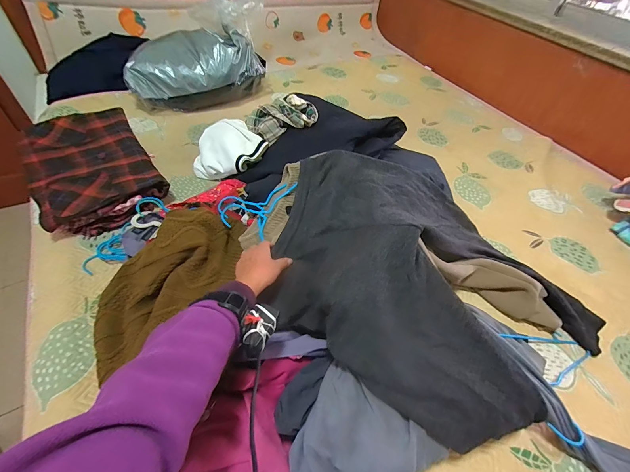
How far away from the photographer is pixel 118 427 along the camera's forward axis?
9.26 inches

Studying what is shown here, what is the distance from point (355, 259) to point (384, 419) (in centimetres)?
24.4

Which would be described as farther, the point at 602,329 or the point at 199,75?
the point at 199,75

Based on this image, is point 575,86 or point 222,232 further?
point 575,86

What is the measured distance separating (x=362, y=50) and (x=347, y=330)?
1.977m

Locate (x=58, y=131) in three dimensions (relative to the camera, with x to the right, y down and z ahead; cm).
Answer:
(-80.0, -32.6, 94.0)

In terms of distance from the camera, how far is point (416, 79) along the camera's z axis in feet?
5.350

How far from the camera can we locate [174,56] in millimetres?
1176

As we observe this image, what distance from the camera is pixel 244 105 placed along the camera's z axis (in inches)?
52.01

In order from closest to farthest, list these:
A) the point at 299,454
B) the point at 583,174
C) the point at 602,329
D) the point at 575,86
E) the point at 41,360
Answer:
1. the point at 299,454
2. the point at 41,360
3. the point at 602,329
4. the point at 583,174
5. the point at 575,86

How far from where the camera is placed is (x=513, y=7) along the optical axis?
144.9 centimetres

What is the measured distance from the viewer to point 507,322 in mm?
749

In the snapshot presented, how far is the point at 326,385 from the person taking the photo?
1.530ft

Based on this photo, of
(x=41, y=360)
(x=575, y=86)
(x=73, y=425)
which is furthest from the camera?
(x=575, y=86)

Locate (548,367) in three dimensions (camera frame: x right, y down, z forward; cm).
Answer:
(52.1, 29.3, 67.1)

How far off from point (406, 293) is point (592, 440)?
45.0 cm

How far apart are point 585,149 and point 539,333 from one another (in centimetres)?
108.3

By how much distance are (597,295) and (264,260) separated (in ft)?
3.015

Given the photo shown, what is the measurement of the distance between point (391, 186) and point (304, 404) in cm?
46.5

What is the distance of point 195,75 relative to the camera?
3.853ft

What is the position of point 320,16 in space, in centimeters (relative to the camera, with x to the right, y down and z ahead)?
(3.3, -136.2, 187.0)

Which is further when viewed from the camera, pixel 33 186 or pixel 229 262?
pixel 33 186

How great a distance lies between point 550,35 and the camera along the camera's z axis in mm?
1303
